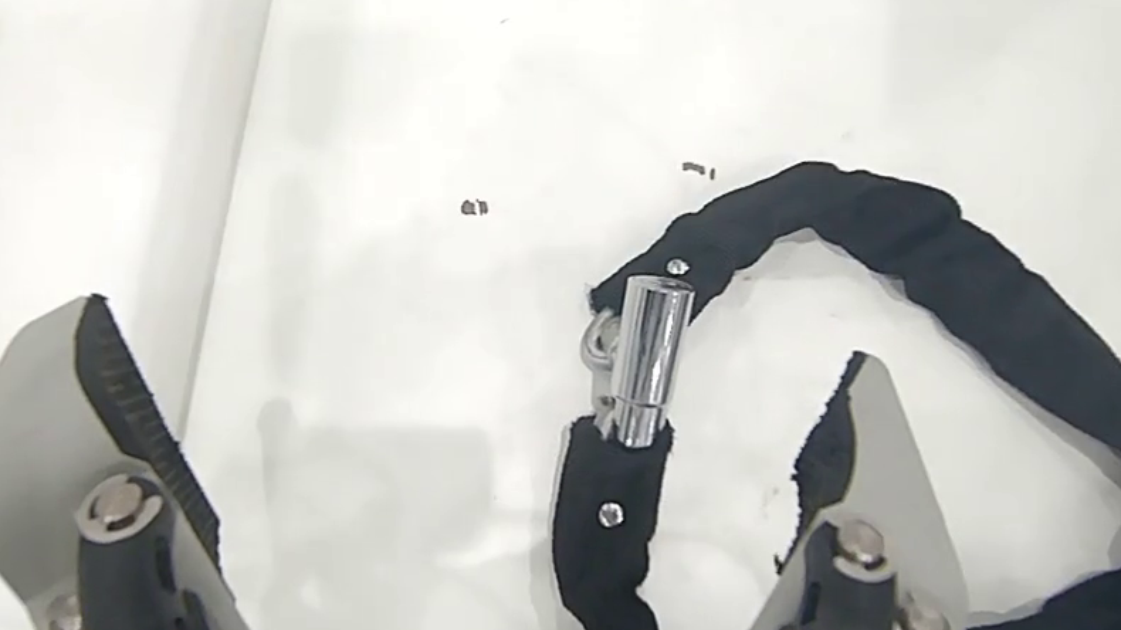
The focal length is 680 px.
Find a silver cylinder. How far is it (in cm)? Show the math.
Location: (656, 308)
Edges: (629, 445), (662, 277)
Size in the image = sqrt((662 - 629)^2 + (445 - 277)^2) = 171 px
Physical size ≈ 4.9 cm
Depth = focal length * physical size / size in the image = 680 * 4.9 / 171 = 19.5 cm
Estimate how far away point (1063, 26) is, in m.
0.258
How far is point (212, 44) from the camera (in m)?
0.215
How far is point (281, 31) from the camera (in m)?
0.254
